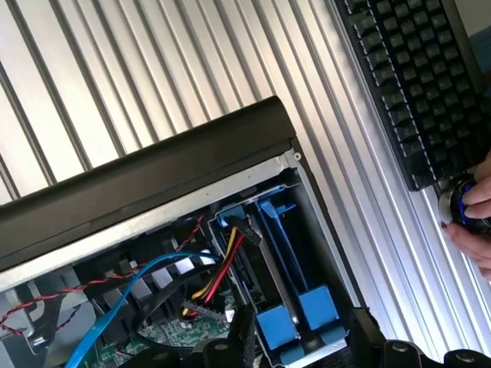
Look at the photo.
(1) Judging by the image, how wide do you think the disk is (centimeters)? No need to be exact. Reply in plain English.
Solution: Somewhere near 2 centimetres.
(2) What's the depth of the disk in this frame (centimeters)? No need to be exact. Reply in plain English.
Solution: It's about 23 centimetres away.
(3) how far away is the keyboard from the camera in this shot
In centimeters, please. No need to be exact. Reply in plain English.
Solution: It's 37 centimetres away.
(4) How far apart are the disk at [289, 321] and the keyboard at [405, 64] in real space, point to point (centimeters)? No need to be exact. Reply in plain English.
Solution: ~30 centimetres
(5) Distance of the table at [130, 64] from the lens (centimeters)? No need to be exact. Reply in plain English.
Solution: I'd estimate 37 centimetres.
